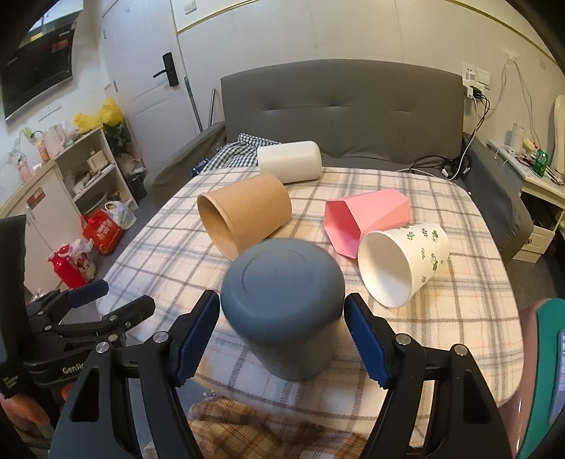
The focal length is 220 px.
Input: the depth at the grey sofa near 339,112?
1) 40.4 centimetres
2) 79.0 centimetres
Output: 2
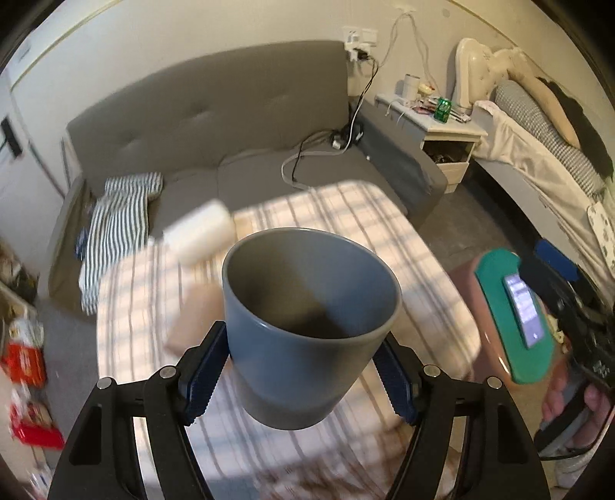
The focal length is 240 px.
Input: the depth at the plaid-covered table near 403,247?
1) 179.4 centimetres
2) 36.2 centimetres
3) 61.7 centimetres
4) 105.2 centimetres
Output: 2
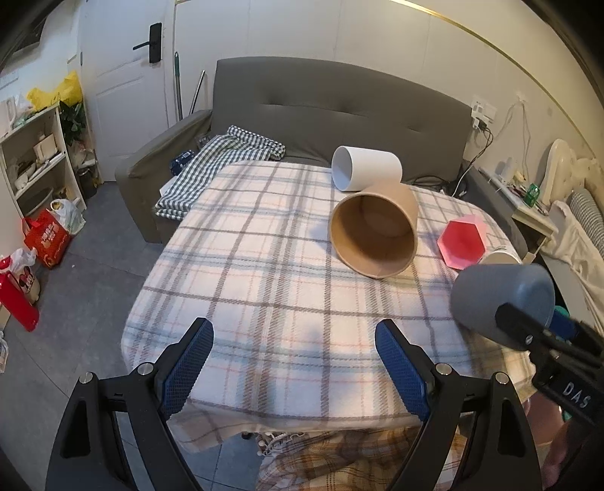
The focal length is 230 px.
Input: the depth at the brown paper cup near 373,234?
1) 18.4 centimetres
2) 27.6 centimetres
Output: 2
